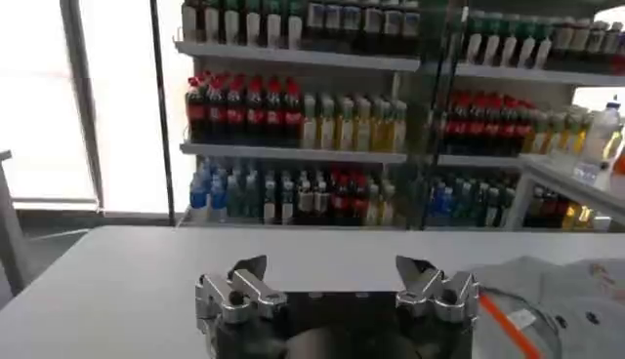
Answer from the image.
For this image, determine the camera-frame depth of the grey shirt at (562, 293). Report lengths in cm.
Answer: Its depth is about 38.2 cm.
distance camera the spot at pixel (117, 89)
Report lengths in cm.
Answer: I'd say 174.1 cm.
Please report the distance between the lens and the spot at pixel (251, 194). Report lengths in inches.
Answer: Its depth is about 51.5 in.
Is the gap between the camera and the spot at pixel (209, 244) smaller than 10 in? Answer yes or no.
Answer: no
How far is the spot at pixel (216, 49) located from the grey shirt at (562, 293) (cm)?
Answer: They're about 114.9 cm apart.
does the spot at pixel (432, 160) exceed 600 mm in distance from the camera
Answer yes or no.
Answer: yes
